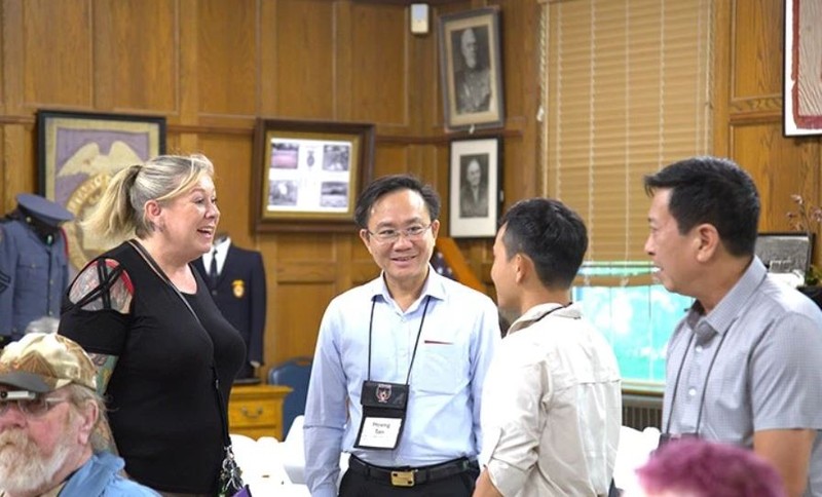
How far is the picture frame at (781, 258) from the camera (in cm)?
696.5
